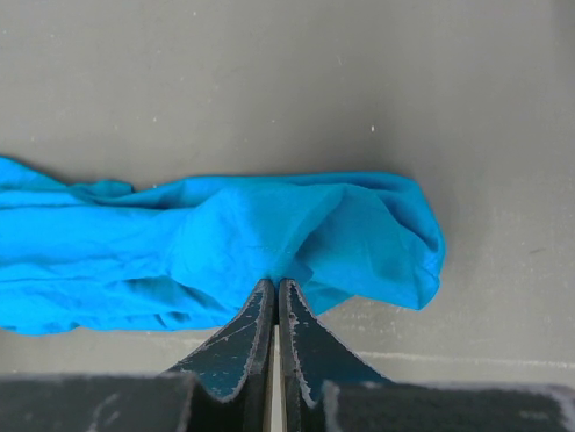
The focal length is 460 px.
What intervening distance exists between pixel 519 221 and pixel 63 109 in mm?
349

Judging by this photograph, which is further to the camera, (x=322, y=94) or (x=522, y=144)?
(x=322, y=94)

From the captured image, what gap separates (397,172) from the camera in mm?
280

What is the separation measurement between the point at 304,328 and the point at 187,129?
0.260 metres

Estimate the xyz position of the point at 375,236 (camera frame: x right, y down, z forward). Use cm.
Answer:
(4.2, 1.0, 21.5)

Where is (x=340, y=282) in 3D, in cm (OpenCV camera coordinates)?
(2.6, 3.2, 21.9)

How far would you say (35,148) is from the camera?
38.8 centimetres

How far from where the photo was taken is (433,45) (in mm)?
267

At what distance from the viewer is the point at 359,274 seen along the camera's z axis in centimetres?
21.4

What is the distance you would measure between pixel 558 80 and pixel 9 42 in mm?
418

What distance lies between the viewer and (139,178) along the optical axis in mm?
351

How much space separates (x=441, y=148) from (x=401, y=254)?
88 millimetres

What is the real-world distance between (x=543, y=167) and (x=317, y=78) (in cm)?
14.4

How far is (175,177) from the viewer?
1.111ft

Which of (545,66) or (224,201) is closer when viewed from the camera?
(224,201)

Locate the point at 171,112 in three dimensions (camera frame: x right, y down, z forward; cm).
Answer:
(-8.5, -7.6, 33.6)

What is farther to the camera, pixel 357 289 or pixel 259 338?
pixel 357 289

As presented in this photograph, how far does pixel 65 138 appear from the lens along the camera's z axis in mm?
375

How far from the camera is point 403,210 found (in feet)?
0.781

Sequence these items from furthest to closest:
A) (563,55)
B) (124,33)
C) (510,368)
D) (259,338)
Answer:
(124,33) > (510,368) > (563,55) > (259,338)

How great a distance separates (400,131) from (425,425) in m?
0.262

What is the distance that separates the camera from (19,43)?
38.6 centimetres

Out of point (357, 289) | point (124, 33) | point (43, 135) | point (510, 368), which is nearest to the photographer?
point (357, 289)
